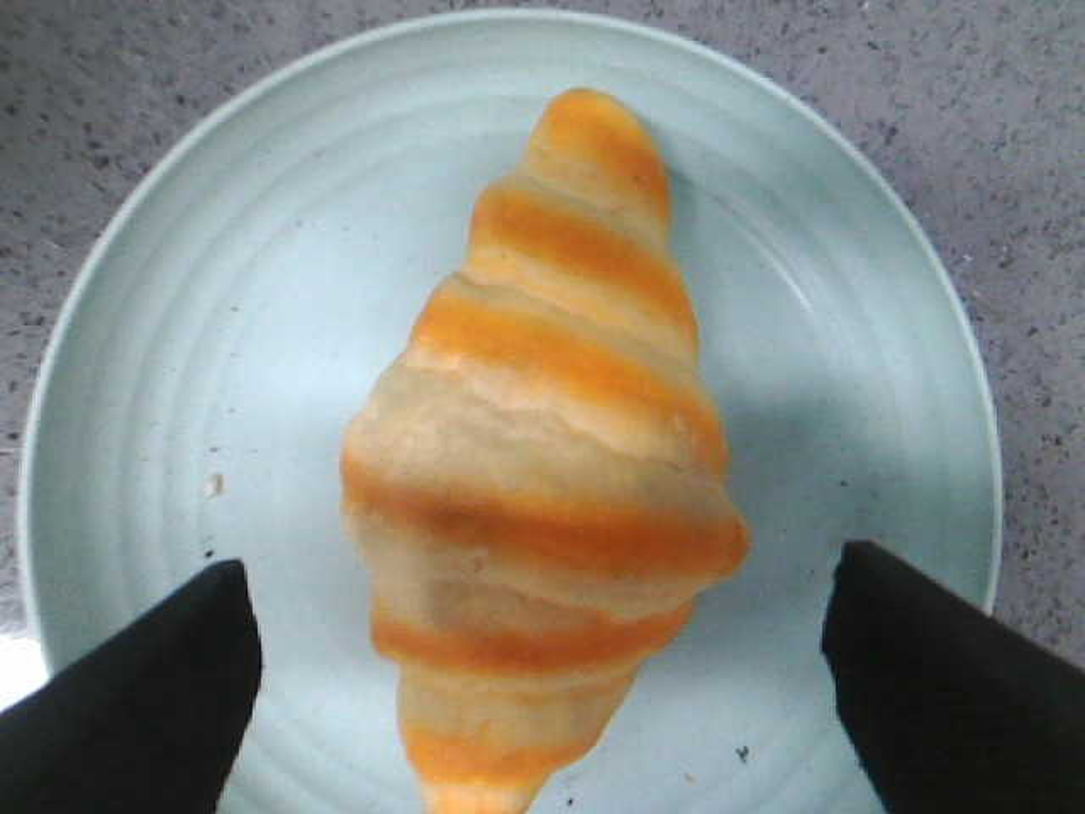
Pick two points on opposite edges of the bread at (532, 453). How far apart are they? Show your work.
Physical size ≈ 7.7 cm
Endpoints: (345, 496), (715, 412)
Size in pixels = √((715 - 345)² + (496 - 412)²) = 379 px
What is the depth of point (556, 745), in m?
0.16
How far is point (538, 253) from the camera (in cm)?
16.6
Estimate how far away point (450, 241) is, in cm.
19.8
